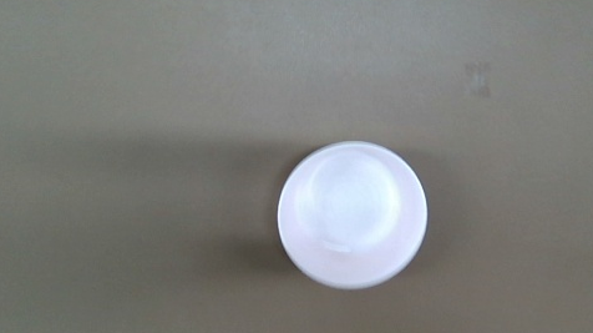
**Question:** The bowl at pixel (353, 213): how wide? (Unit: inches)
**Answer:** 5.0 inches.

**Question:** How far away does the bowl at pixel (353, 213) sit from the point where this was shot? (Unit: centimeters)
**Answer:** 42.7 centimeters.

